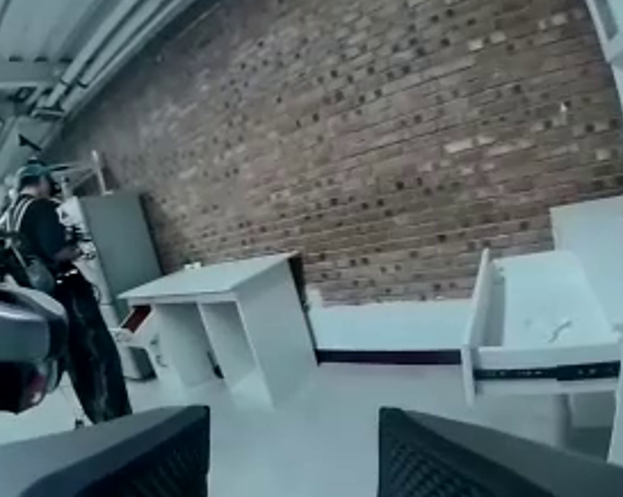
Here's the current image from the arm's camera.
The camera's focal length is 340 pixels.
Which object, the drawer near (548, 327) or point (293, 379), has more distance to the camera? Probably point (293, 379).
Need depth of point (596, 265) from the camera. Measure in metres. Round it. 0.66 metres or so.
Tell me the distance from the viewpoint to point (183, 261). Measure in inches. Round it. Looks like 106 inches.
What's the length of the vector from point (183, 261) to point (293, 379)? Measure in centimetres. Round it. Straight line: 139 centimetres.
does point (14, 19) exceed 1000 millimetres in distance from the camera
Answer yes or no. yes
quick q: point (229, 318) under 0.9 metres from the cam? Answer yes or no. no
